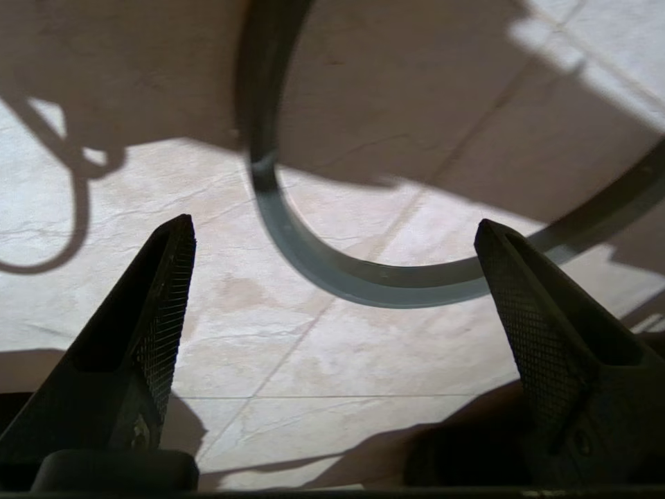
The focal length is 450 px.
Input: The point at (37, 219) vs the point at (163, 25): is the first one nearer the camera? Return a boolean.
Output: false
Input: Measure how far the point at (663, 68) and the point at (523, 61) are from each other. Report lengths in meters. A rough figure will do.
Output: 0.08
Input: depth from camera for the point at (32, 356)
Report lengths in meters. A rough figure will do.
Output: 0.23
